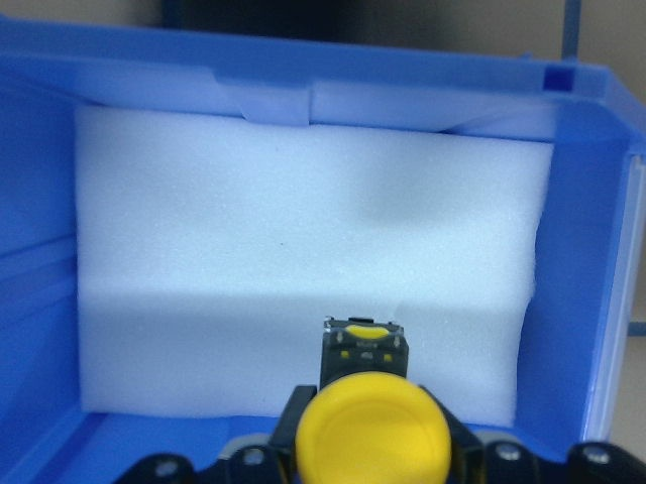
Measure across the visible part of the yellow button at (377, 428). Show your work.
True span ≈ 3.8 cm
Opposite edges: (299, 428), (447, 428)
Span in the image = 447 - 299 = 148 px
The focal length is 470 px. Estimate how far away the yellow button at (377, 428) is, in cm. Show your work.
Distance from the camera = focal length * true span / span in the image = 470 * 3.8 / 148 = 12.1 cm
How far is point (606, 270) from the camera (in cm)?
23.0
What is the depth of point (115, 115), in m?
0.245
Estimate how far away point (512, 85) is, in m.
0.148
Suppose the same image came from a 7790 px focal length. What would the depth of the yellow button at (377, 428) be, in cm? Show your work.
Distance from the camera = focal length * true span / span in the image = 7790 * 3.8 / 148 = 200.0 cm
